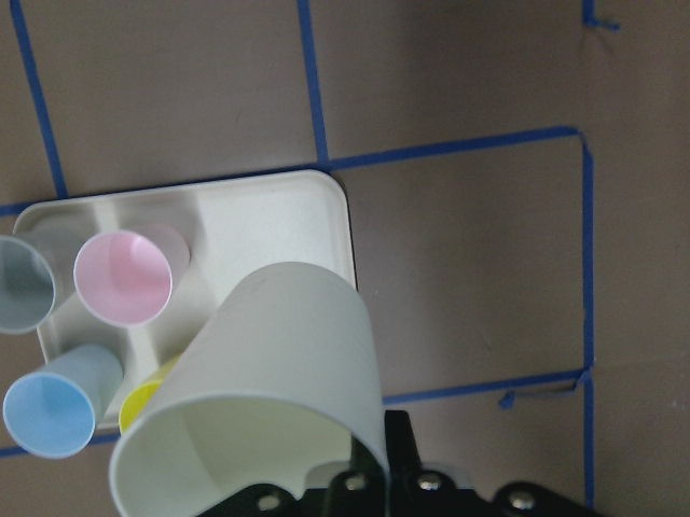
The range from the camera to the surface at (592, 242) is 48 centimeters.
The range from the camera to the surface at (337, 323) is 16 centimeters.
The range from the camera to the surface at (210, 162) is 45 centimeters.
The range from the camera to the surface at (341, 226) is 46 centimeters.
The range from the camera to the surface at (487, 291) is 49 centimeters.
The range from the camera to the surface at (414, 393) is 51 centimeters.
